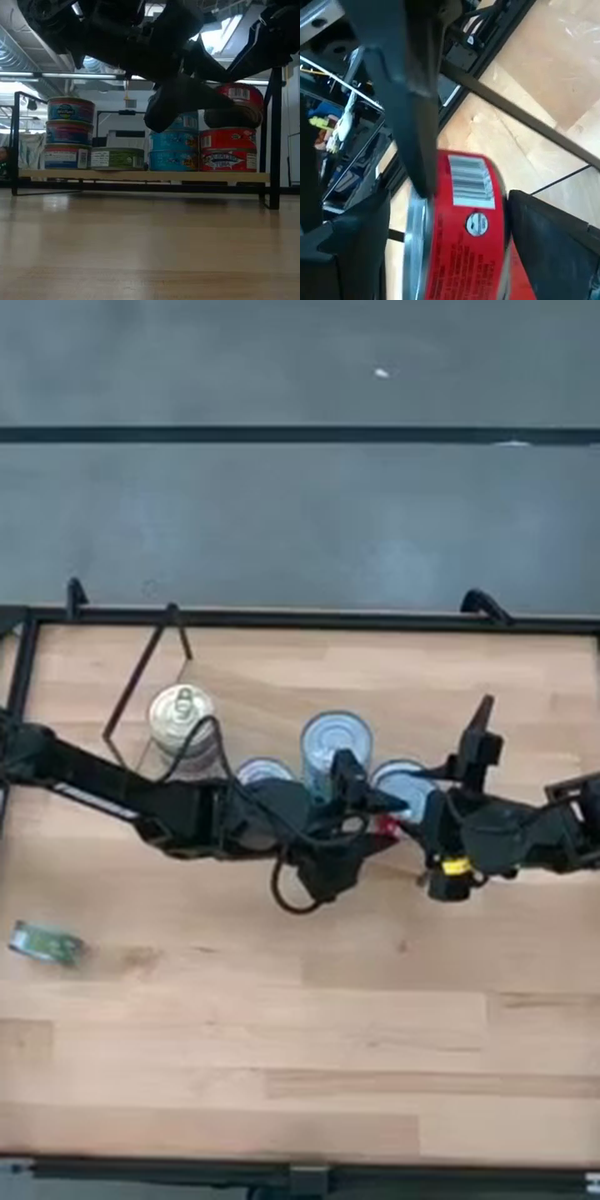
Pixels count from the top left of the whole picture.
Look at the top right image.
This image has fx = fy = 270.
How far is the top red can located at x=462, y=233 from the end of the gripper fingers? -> 0.8 in
